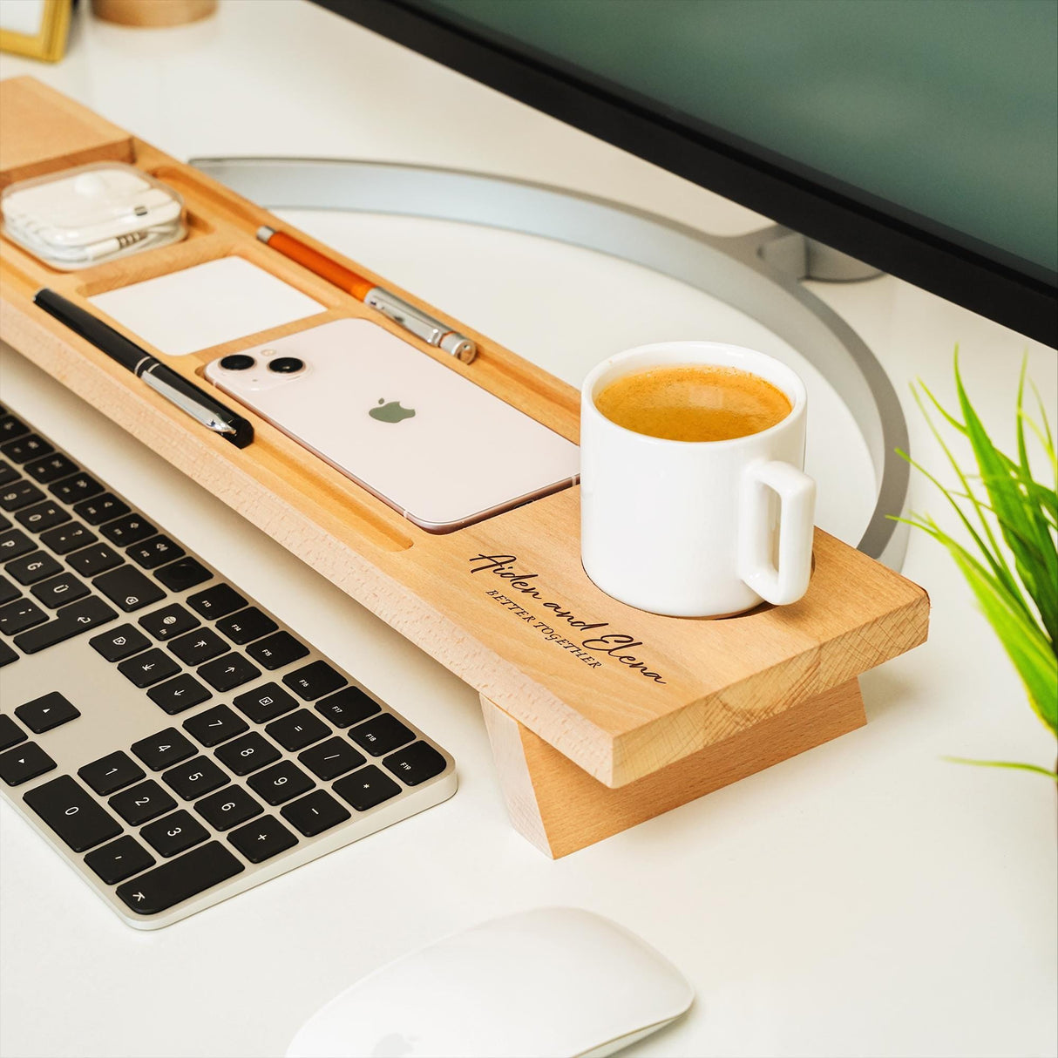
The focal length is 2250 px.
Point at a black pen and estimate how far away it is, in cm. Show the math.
Pixel: (147, 369)
Edges: (37, 291), (251, 439)
Span in the image = √((251 - 37)² + (439 - 291)²) = 260 px
Actual span ≈ 10.3 cm
Depth = focal length × actual span / span in the image = 2250 × 10.3 / 260 = 89.1 cm
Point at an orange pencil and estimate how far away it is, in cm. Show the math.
Pixel: (371, 295)
Edges: (257, 228), (475, 356)
Span in the image = √((475 - 257)² + (356 - 228)²) = 253 px
Actual span ≈ 10.7 cm
Depth = focal length × actual span / span in the image = 2250 × 10.7 / 253 = 95.2 cm
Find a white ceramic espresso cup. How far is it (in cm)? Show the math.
Pixel: (695, 498)
Edges: (632, 350), (742, 611)
Span in the image = √((742 - 632)² + (611 - 350)²) = 283 px
Actual span ≈ 9.2 cm
Depth = focal length × actual span / span in the image = 2250 × 9.2 / 283 = 73.1 cm
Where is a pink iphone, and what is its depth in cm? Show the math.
Pixel: (399, 421)
Edges: (221, 357), (564, 488)
Span in the image = √((564 - 221)² + (488 - 357)²) = 367 px
Actual span ≈ 14.1 cm
Depth = focal length × actual span / span in the image = 2250 × 14.1 / 367 = 86.4 cm
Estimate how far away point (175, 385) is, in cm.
88.1
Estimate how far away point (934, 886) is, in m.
0.750
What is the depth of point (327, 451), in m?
0.849
